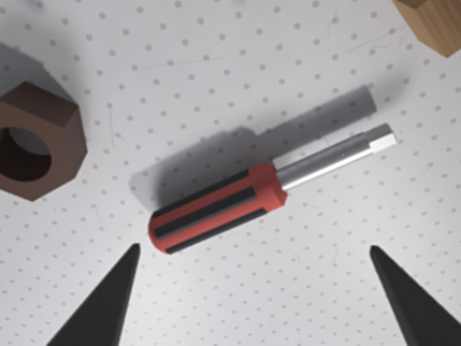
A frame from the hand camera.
Measured against the claw, the cube near (446, 3) lies right.
Relative to where the gripper currently aims, the point at (344, 280) lies 0.056 meters right and 0.083 meters down.
The straight-line distance between the gripper tips and the nut near (15, 161) is 0.107 meters.
